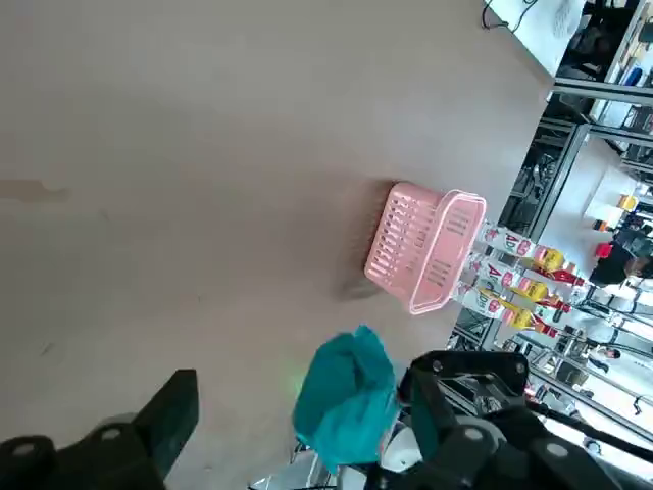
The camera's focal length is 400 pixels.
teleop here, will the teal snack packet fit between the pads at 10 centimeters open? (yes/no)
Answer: yes
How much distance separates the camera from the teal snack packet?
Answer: 20.0 centimeters
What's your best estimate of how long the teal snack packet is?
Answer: 7.3 centimeters
